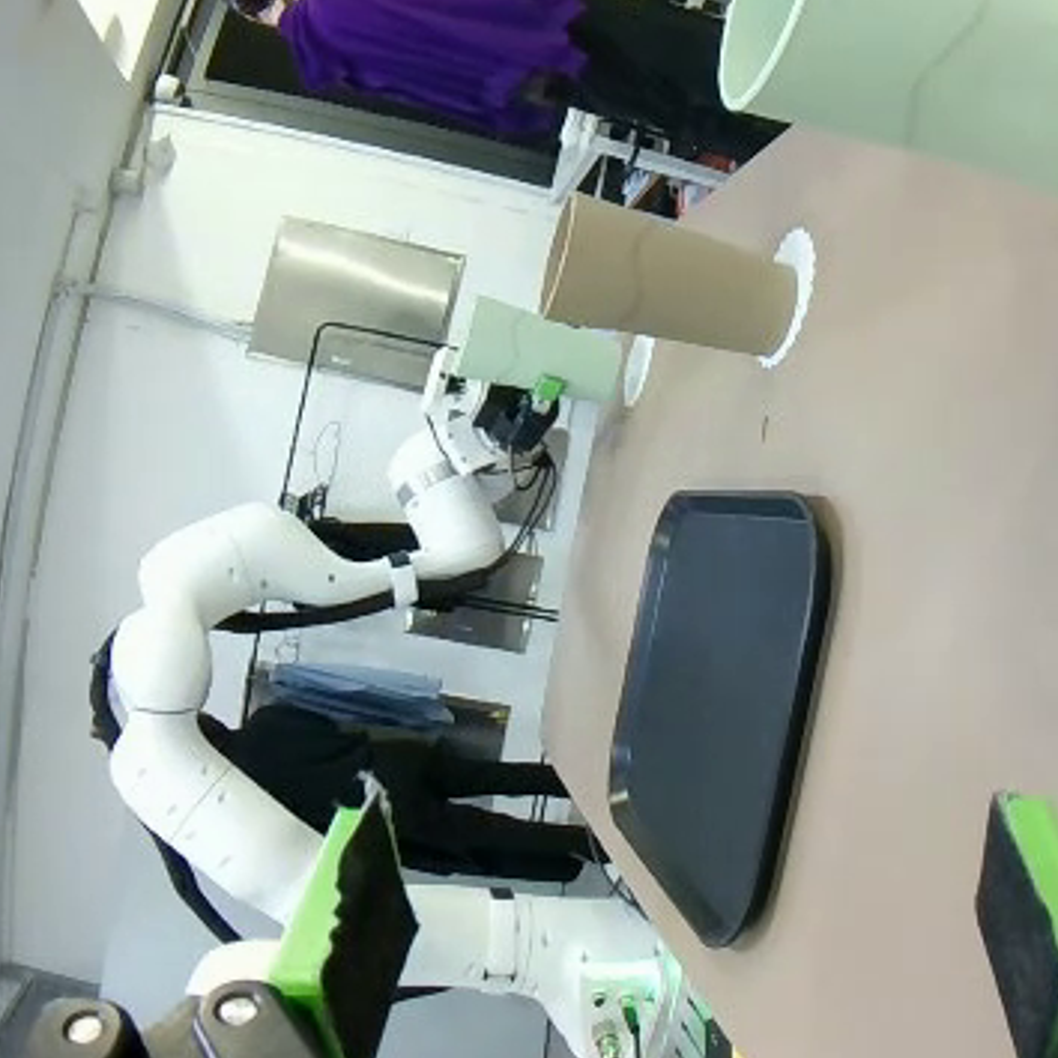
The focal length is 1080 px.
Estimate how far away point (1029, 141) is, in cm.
31.5
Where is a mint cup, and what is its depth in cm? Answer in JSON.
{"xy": [886, 25], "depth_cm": 27.8}
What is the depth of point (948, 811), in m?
0.41
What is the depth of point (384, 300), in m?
4.36
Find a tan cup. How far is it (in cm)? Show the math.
Pixel: (626, 270)
Edge pixels: (659, 336), (686, 229)
Size in pixels = √((686 - 659)² + (336 - 229)²) = 110 px
Real size ≈ 7.1 cm
Depth = focal length × real size / size in pixels = 1080 × 7.1 / 110 = 69.7 cm
